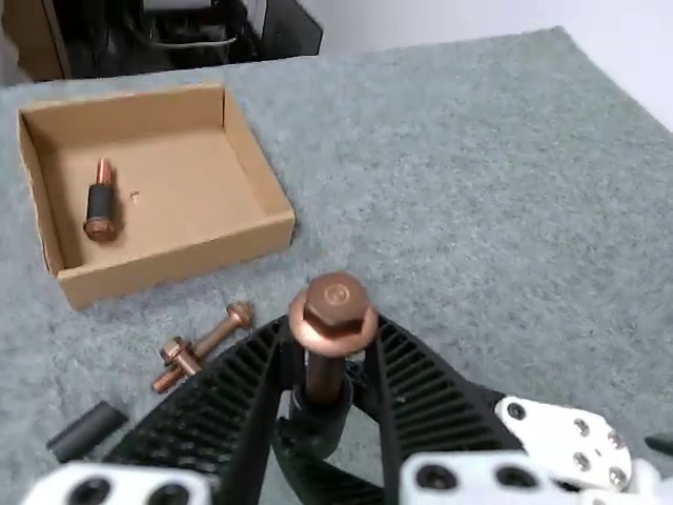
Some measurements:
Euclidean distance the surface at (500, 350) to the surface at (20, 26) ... 47.8 inches
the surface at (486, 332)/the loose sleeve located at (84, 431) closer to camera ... the loose sleeve located at (84, 431)
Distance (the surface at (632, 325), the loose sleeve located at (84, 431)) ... 15.6 inches
